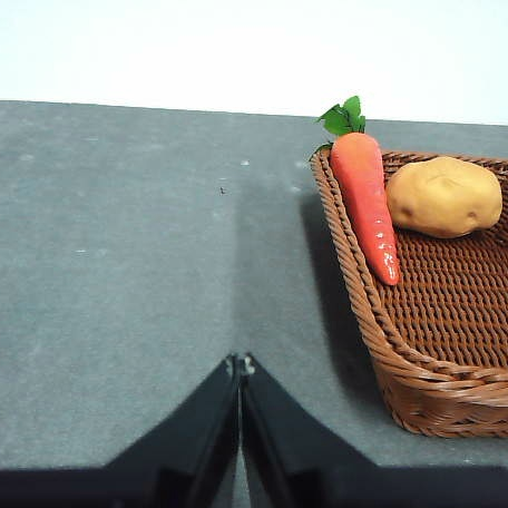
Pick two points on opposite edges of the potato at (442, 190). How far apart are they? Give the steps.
Real size ≈ 6.4 cm
Opposite edges: (436, 157), (452, 237)
Size in pixels = √((452 - 436)² + (237 - 157)²) = 82 px
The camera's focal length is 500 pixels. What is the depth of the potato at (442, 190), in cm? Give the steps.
Distance = focal length × real size / size in pixels = 500 × 6.4 / 82 = 39.0 cm
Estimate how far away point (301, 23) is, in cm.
68.4
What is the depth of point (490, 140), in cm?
70.0
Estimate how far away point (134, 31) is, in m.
0.675
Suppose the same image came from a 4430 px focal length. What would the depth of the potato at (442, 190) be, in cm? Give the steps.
Distance = focal length × real size / size in pixels = 4430 × 6.4 / 82 = 345.8 cm
